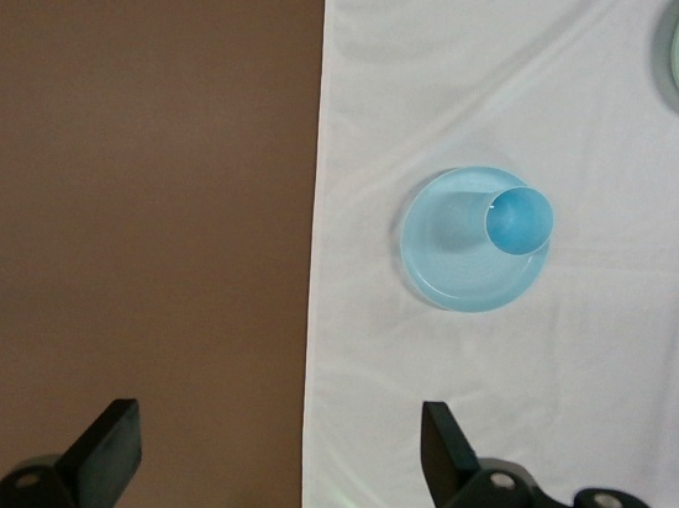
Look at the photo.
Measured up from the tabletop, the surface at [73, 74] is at 0.0 cm.
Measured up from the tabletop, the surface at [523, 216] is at 5.7 cm.
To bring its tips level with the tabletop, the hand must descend 45.9 cm.
